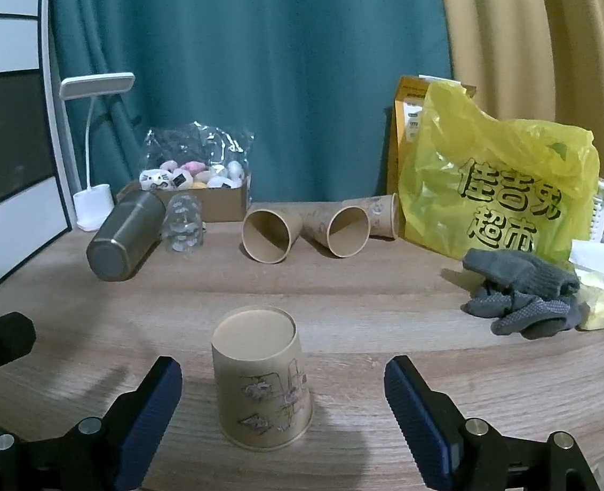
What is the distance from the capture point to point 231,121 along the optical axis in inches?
24.52

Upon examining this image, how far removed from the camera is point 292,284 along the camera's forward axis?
387mm

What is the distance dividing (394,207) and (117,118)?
567mm

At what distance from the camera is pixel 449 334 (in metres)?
0.291

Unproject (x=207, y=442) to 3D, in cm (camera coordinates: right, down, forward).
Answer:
(-6.5, 13.8, 19.4)

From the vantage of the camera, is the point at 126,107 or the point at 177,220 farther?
the point at 126,107

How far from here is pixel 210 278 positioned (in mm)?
403

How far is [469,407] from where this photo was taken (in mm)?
210

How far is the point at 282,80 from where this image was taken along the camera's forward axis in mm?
591

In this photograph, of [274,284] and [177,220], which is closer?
[274,284]

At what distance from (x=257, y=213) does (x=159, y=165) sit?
29.1 cm

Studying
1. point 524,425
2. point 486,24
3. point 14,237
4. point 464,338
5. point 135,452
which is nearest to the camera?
point 135,452

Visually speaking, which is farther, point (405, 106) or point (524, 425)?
point (405, 106)

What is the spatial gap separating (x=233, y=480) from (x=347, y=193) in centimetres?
58.2

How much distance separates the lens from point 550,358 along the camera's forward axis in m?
0.239

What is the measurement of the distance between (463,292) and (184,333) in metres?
0.317

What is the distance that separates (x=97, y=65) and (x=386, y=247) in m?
0.651

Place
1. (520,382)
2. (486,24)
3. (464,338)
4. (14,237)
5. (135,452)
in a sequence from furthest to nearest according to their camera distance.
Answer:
1. (486,24)
2. (14,237)
3. (464,338)
4. (520,382)
5. (135,452)

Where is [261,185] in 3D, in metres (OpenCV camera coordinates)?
(-0.085, -0.129, 0.690)

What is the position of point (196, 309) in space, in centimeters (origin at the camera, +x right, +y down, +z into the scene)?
(-11.7, 7.0, 34.4)

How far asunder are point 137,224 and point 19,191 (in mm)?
299

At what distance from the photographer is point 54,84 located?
1.618 ft

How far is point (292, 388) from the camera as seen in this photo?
7.19 inches
